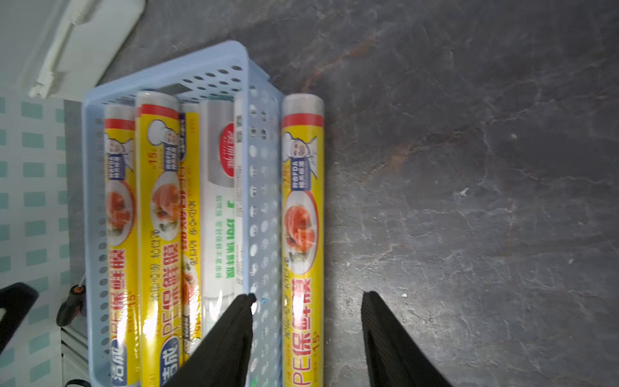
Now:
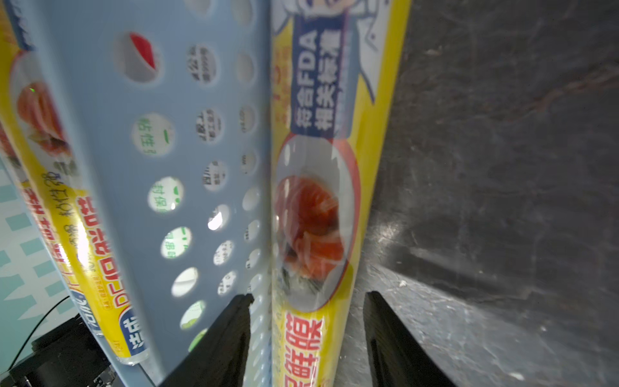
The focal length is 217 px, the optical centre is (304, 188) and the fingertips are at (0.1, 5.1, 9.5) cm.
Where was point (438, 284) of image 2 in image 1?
[362, 257]
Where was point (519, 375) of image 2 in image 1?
[405, 294]
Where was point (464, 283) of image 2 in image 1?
[371, 252]
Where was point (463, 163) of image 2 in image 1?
[355, 198]
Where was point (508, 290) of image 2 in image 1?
[385, 248]
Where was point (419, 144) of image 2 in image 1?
[339, 194]
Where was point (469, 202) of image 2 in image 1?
[361, 213]
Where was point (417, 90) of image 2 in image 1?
[334, 175]
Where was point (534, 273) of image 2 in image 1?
[389, 237]
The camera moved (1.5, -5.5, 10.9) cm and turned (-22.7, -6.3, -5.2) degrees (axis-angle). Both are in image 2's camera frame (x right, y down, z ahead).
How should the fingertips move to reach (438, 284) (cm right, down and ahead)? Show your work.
Same point in image 1: (362, 257)
Lens distortion: small
With the camera's turn undone = (362, 257) rotated by (22.7, 6.3, 5.2) degrees = (383, 176)
Shift in y = 176 - 284 = -108 px
Pixels from centre = 176 - 188 = -12 px
Depth = (focal length * move down - pixels from centre * move ahead) / shift = (217 * (-5.5) - (-12) * 10.9) / (-108) = (-1193.5 - (-130.8)) / (-108) = -1062.7 / (-108) = 9.8 cm
Right of the camera ~ 6.1 cm
Down from the camera ~ 4.1 cm
Offset = (right, down, depth) - fingertips = (6.1, 4.1, 9.8) - (0.1, 5.1, 9.5) = (6.0, -1.0, 0.3) cm
Between the fingers? no
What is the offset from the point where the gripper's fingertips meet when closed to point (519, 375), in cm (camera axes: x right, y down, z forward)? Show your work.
Same point in image 1: (405, 294)
Lens distortion: small
With the camera's turn undone = (405, 294) rotated by (22.7, 6.3, 5.2) degrees = (417, 212)
Shift in y = 212 - 375 = -163 px
Pixels from centre = 212 - 188 = 24 px
Depth = (focal length * move down - pixels from centre * move ahead) / shift = (217 * (-5.5) - 24 * 10.9) / (-163) = (-1193.5 - 261.6) / (-163) = -1455.1 / (-163) = 8.9 cm
Right of the camera ~ 8.8 cm
Down from the camera ~ 7.2 cm
Offset = (right, down, depth) - fingertips = (8.8, 7.2, 8.9) - (0.1, 5.1, 9.5) = (8.7, 2.1, -0.6) cm
Between the fingers? no
